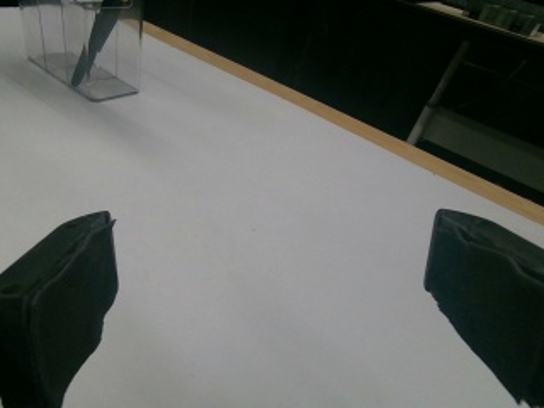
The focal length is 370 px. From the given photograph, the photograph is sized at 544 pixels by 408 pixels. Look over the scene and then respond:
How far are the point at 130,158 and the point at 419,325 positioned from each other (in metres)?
0.239

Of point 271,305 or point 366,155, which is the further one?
point 366,155

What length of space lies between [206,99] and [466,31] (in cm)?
91.0

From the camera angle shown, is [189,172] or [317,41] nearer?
[189,172]

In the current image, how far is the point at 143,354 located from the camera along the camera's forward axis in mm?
171

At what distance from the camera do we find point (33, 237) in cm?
20.5

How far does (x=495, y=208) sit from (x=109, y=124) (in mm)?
379

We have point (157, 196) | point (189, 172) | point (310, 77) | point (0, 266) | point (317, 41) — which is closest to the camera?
point (0, 266)

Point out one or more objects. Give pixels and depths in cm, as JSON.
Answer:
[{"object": "holder", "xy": [84, 51], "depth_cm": 32.2}]

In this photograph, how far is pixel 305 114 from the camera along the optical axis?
1.480ft

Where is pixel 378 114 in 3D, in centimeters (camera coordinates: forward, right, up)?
(183.6, 50.8, 43.2)

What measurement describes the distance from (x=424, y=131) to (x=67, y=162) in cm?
168.3

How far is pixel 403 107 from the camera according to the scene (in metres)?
1.744

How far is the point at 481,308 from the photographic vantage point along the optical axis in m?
0.081

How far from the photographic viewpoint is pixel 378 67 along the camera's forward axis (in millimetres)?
1746

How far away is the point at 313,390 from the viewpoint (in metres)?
0.182

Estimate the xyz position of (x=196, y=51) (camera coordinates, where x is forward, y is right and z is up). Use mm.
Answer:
(564, -118, 236)

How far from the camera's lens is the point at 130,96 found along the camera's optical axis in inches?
14.80
